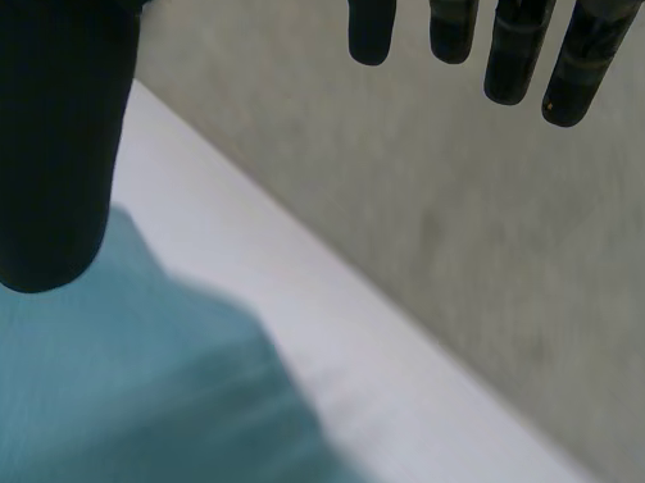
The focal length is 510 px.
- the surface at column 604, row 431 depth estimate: 51.8 centimeters.
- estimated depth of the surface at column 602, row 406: 52.0 centimeters.
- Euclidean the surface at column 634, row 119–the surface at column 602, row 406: 30.5 centimeters.
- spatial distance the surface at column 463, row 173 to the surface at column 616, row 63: 19.5 centimeters.
